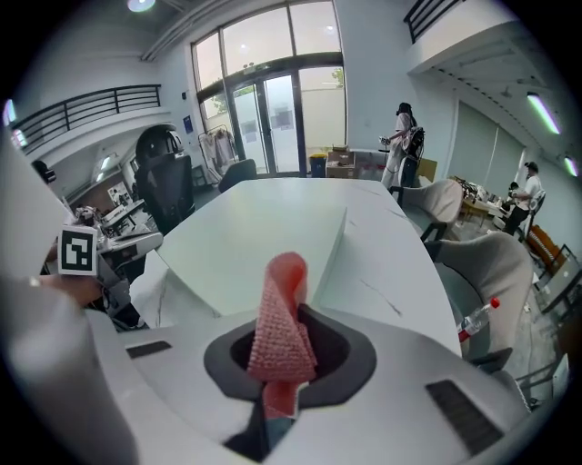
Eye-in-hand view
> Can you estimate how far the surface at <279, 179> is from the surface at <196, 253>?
Roughly 0.52 m.
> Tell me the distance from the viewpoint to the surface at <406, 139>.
Roughly 1.21 m.
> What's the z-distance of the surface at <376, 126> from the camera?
Roughly 1.97 m.
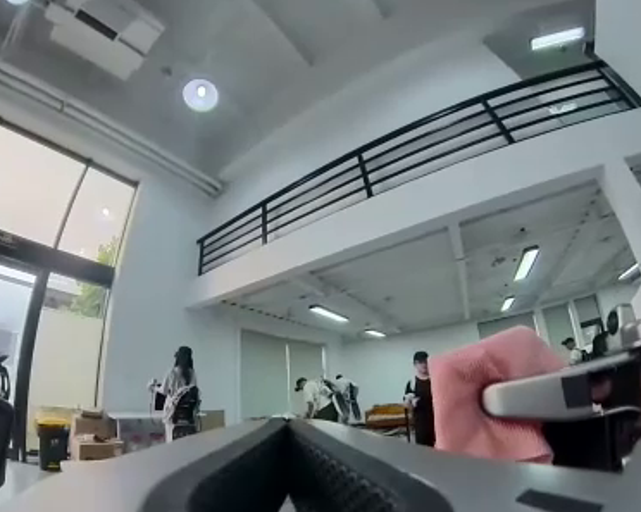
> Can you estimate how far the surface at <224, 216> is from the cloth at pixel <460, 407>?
Roughly 4.86 m.
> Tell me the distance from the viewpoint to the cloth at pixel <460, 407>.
Roughly 0.16 m.
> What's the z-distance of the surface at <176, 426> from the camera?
Roughly 2.13 m.
